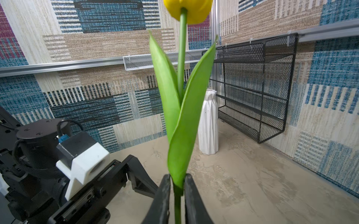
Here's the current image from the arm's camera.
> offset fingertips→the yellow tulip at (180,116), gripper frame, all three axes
Right by 0.1 in, then up by 1.9 in, then forward by 0.3 in.
